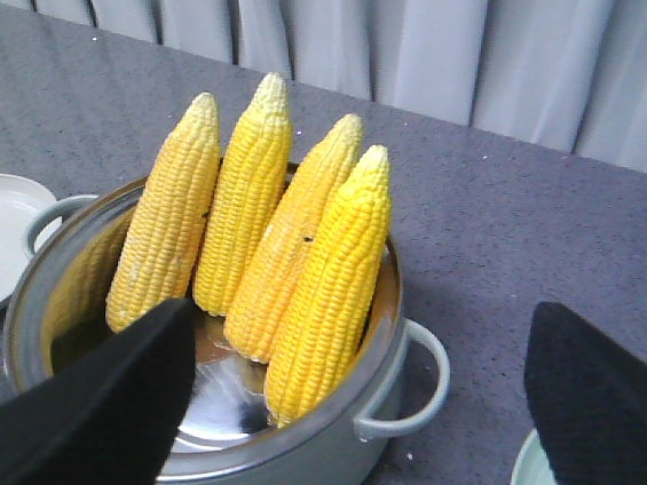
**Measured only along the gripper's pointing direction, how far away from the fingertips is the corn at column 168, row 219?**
0.26 m

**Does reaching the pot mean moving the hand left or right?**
Left

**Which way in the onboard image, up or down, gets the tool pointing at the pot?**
Down

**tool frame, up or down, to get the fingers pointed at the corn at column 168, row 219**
Down

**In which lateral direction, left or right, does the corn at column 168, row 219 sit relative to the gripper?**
Left

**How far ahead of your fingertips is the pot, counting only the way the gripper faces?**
0.14 m

